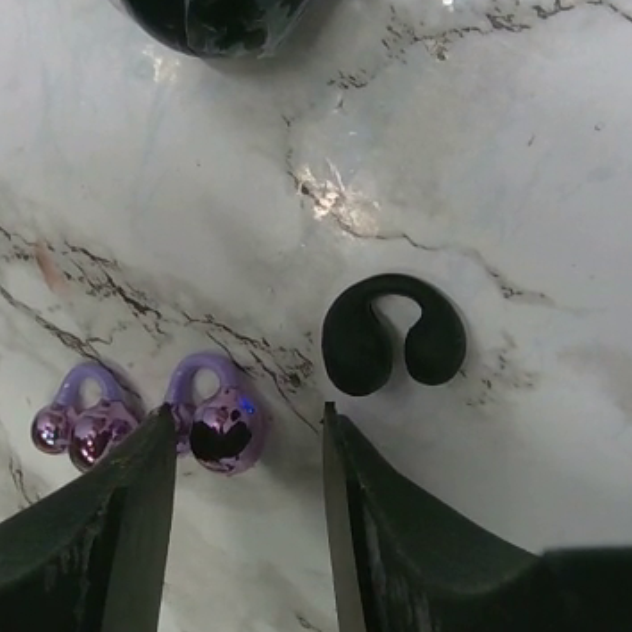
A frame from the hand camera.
The glossy dark earbud at column 356, row 345 lies roughly 32 millimeters from the fingertips.
